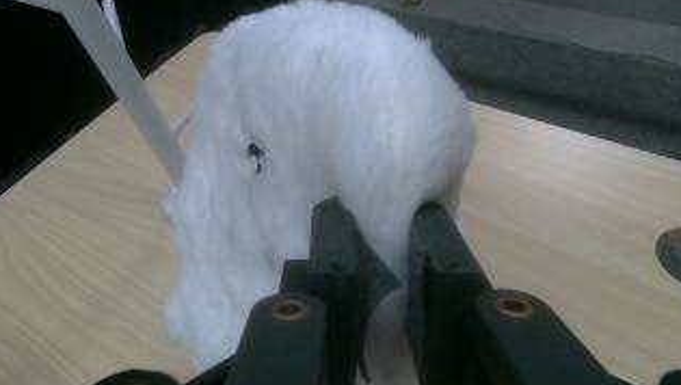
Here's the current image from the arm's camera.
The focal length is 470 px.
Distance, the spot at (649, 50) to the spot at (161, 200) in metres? 1.523 m
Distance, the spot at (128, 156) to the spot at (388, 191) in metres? 0.427 m
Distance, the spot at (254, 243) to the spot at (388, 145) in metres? 0.065 m
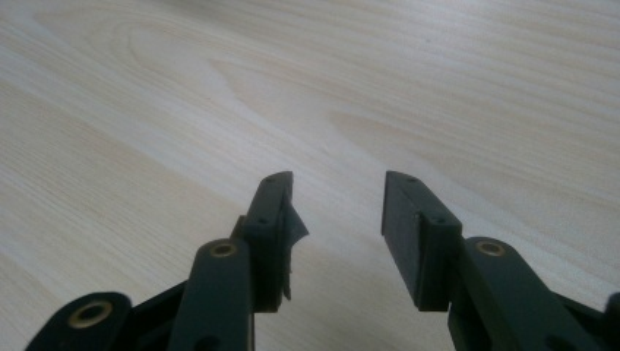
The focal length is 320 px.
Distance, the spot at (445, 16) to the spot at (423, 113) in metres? 0.065 m
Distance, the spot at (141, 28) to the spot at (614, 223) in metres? 0.282 m
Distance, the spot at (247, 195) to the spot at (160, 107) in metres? 0.082 m
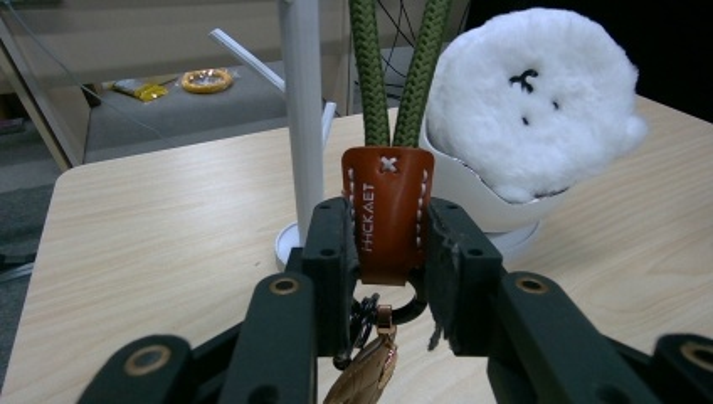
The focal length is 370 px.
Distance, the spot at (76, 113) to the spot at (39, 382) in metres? 1.765 m
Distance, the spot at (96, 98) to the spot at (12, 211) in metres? 0.860 m
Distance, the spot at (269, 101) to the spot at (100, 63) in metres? 0.832 m
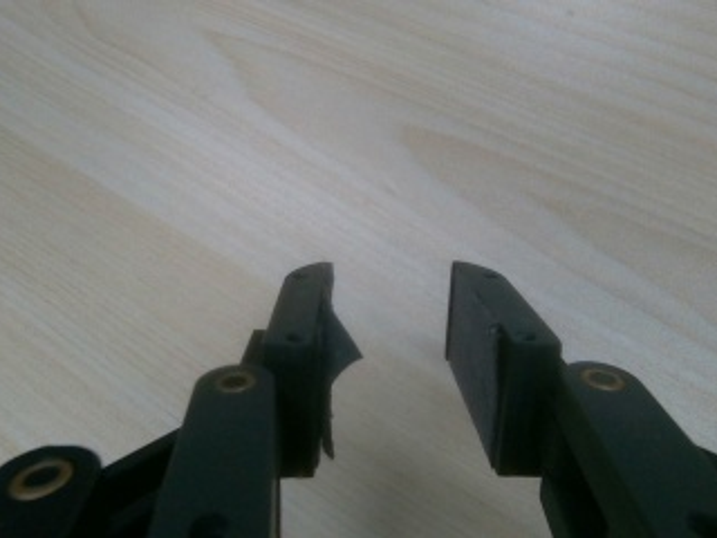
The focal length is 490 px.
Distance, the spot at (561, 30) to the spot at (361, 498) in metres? 0.159 m
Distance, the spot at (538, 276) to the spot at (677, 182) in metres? 0.050 m
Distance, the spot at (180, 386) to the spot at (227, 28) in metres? 0.130 m
